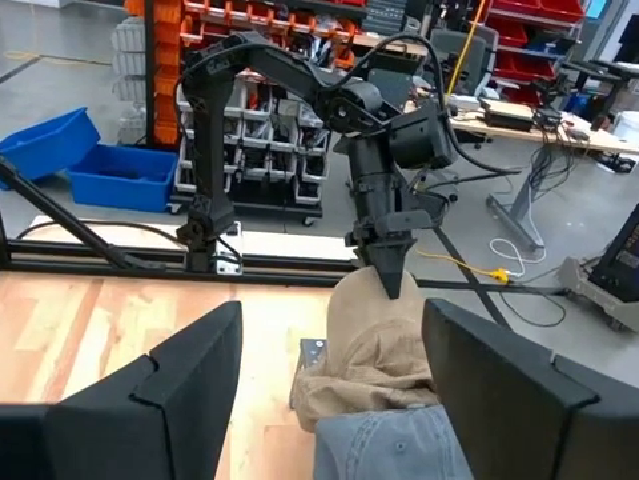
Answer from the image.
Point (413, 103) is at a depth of 267 cm.
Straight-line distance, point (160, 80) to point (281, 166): 96 cm.
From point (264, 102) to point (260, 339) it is 195 cm.
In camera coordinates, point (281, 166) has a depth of 260 cm.
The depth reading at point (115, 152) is 265 cm.
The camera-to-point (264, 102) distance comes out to 243 cm.
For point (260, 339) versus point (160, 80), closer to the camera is point (260, 339).
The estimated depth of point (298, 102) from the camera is 244 cm.
